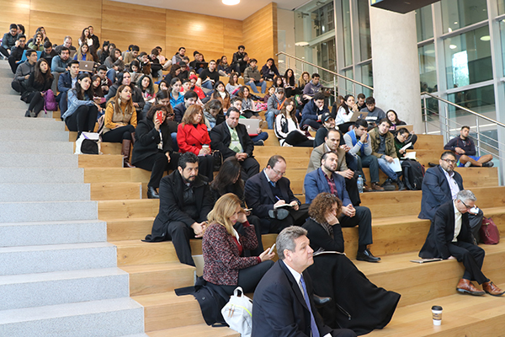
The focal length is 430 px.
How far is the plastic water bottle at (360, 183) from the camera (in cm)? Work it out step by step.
Edges: (359, 174), (361, 193)
Physical size ≈ 24.2 cm
Size in the image = √((361 - 359)² + (193 - 174)²) = 19 px
Depth = focal length · physical size / size in the image = 430 · 24.2 / 19 = 547.7 cm
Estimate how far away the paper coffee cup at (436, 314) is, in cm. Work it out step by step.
Edges: (436, 305), (436, 325)
Physical size ≈ 15.7 cm
Size in the image = 325 - 305 = 20 px
Depth = focal length · physical size / size in the image = 430 · 15.7 / 20 = 337.6 cm
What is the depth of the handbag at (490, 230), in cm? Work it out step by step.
Edges: (489, 217), (489, 244)
Physical size ≈ 32.1 cm
Size in the image = 244 - 217 = 27 px
Depth = focal length · physical size / size in the image = 430 · 32.1 / 27 = 511.2 cm
